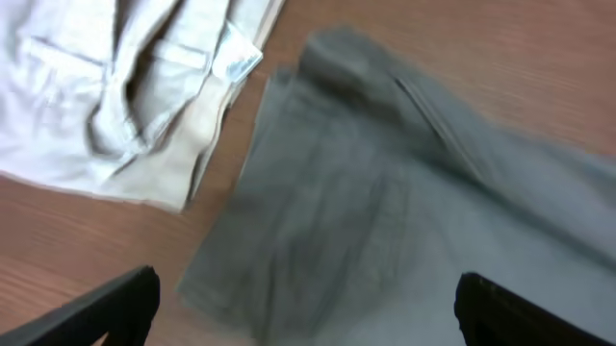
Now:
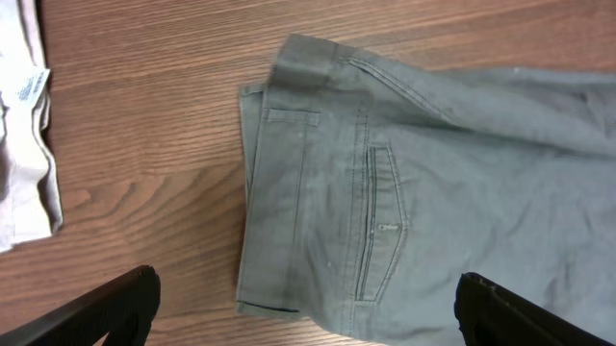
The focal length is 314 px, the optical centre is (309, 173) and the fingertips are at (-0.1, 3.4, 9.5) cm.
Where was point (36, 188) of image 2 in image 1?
[195, 158]
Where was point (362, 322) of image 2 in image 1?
out of view
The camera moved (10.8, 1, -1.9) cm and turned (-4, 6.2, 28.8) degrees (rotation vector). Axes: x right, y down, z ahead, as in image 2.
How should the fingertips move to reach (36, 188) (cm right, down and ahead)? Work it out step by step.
Match in image 1: (195, 158)
Lens distortion: small
With the camera's turn undone = (195, 158) rotated by (4, -6.2, -28.8) degrees = (158, 204)
Disparity in x = 158 - 36 = 122 px
Pixels from centre = 158 - 309 = -151 px
Depth = (focal length * move right - pixels from centre * move ahead) / disparity = (314 * 10.8 - (-151) * (-1.9)) / 122 = (3391.2 - 286.9) / 122 = 3104.3 / 122 = 25.4 cm
Right of the camera ≈ -22.5 cm
Down from the camera ≈ 1.2 cm
From the fingertips = (right, down, depth) - fingertips = (-22.5, 1.2, 25.4) - (-0.1, 3.4, 9.5) = (-22.4, -2.2, 15.9) cm
Between the fingers? no
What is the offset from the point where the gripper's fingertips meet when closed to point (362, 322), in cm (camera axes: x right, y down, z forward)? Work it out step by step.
Match in image 1: out of view, so can't triangulate
Depth ≈ 28.1 cm
Right of the camera ≈ 4.8 cm
Down from the camera ≈ 13.5 cm
From the fingertips = (right, down, depth) - fingertips = (4.8, 13.5, 28.1) - (-0.1, 3.4, 9.5) = (4.9, 10.1, 18.6) cm
Between the fingers? no
